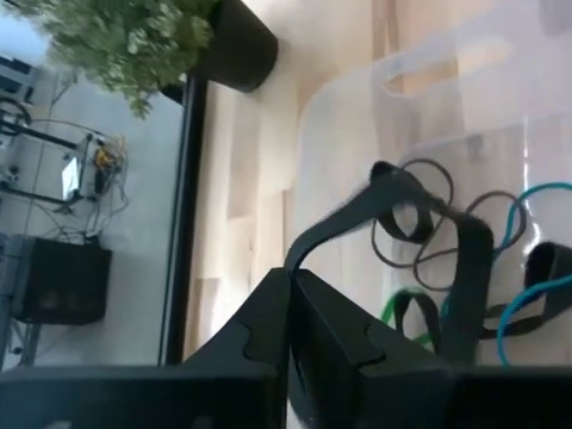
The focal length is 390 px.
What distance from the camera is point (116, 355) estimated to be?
218.6 centimetres

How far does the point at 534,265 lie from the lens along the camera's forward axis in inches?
6.93

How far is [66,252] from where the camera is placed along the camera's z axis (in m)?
2.286

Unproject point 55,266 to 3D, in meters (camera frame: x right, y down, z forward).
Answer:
(-1.404, 0.315, 2.230)

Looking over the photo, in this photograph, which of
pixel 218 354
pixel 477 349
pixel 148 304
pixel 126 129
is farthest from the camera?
pixel 126 129

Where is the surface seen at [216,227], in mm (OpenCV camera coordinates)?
(-71, 12, 384)

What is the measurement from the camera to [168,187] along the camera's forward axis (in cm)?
216.3

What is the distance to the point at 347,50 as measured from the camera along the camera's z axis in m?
0.314

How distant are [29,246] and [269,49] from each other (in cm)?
238.8

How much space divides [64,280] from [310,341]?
2592 mm

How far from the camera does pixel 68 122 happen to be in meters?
3.748

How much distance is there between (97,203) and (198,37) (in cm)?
296.2

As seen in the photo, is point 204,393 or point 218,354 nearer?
point 204,393

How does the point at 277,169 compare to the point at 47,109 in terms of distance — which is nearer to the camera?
the point at 277,169

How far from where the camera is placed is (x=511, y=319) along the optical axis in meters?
0.181

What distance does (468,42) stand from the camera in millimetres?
247

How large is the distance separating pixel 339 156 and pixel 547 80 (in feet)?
0.432

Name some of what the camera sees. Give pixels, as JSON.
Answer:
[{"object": "black rubber band", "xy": [428, 228]}]
